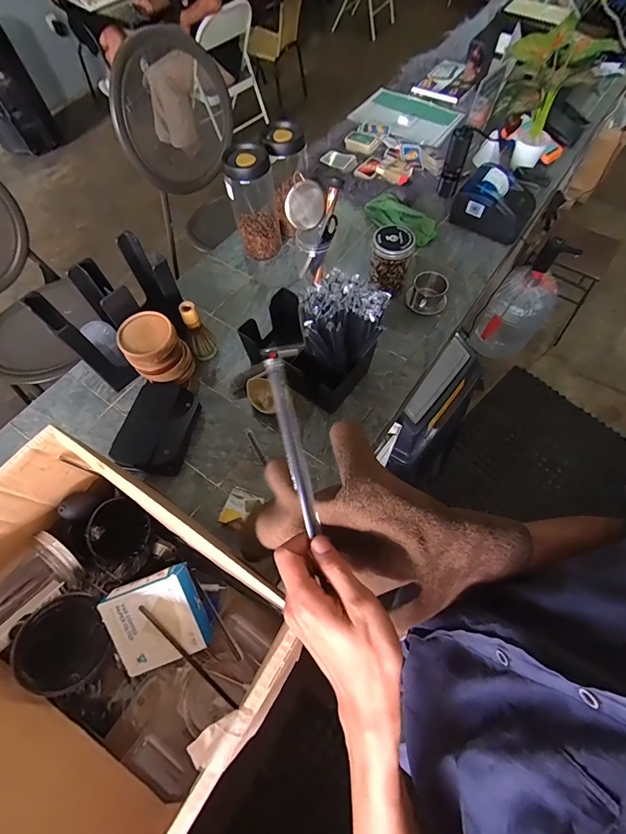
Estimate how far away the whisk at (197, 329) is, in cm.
76.6
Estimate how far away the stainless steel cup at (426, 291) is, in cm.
85.3
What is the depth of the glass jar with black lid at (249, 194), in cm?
87.6
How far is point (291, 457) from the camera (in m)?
0.320
